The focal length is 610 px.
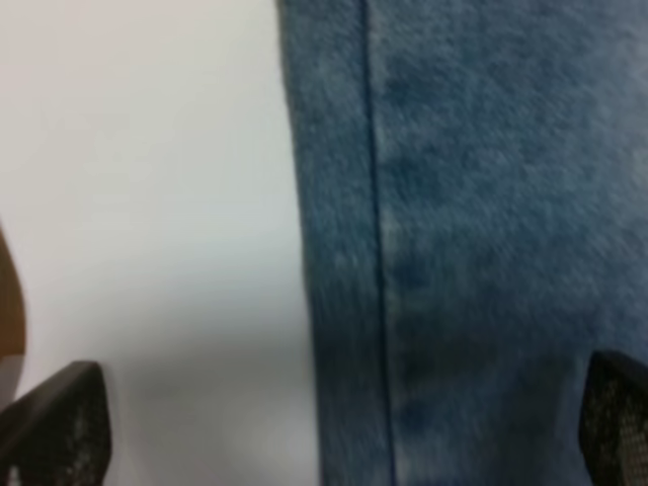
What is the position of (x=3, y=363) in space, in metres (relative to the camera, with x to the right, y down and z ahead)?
(-0.066, 0.024, 0.127)

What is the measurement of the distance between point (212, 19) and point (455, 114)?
1.81 inches

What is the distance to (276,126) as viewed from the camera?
112mm

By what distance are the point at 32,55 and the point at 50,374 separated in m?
0.064

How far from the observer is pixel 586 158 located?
12.0 centimetres

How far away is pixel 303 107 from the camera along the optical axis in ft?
0.364

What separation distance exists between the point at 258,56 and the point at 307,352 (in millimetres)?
61

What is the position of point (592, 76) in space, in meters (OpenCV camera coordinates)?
(0.049, -0.031, 0.114)

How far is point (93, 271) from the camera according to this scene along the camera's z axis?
0.394 feet

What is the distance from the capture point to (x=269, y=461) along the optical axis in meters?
0.142

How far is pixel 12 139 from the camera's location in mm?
109

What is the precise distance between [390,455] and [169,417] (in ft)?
0.165

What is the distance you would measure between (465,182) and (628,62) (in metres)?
0.036

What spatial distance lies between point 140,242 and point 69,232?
0.013 meters

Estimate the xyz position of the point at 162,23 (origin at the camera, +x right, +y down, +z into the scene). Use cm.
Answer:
(-2.7, -3.7, 10.4)

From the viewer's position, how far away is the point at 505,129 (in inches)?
4.56

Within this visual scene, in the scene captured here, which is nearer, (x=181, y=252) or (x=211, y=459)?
(x=181, y=252)

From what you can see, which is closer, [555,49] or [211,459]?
[555,49]

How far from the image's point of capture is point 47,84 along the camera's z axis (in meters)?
0.106

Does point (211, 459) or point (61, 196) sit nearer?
point (61, 196)

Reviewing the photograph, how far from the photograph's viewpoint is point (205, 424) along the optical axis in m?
0.136
